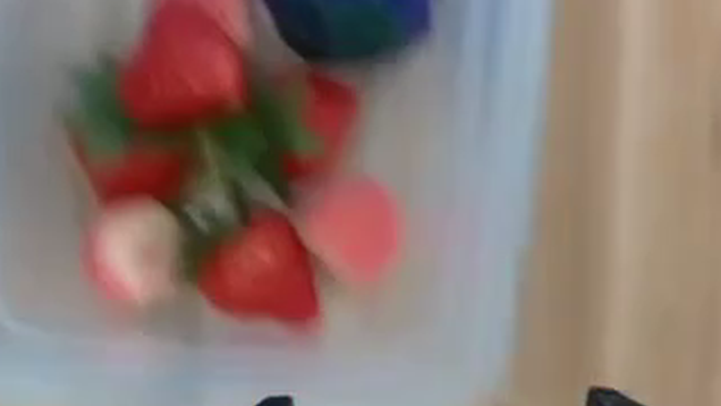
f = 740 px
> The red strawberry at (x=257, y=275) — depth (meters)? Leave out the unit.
0.196
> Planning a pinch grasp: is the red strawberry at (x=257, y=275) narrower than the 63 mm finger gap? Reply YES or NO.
YES
